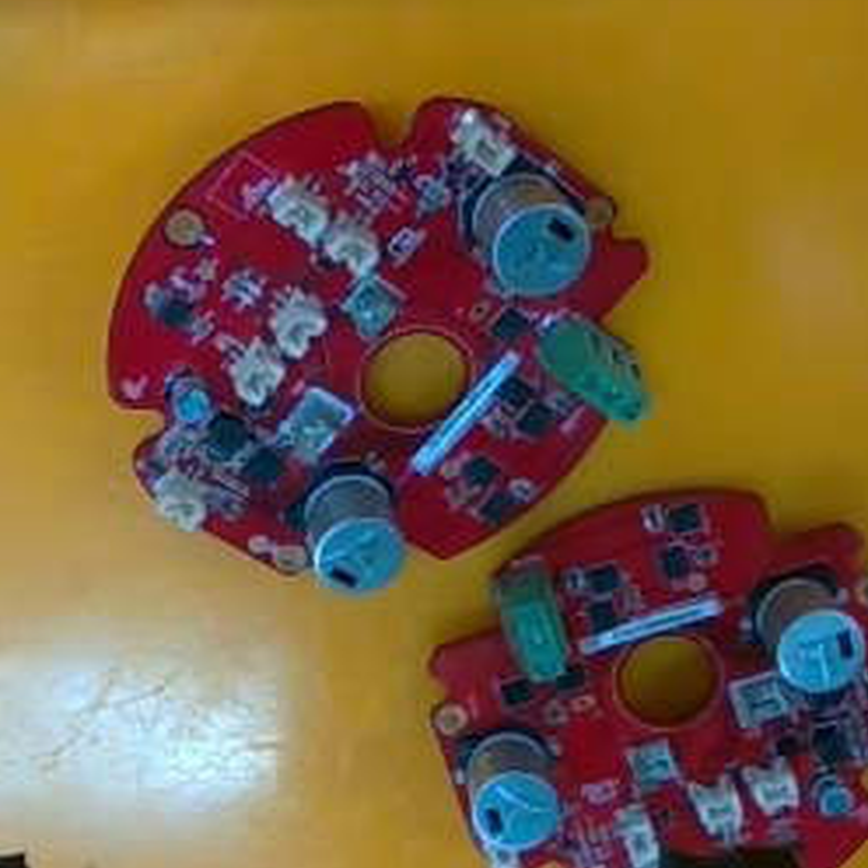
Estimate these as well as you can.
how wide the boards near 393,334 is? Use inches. 4 in.
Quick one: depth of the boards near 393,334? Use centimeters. 24 cm.
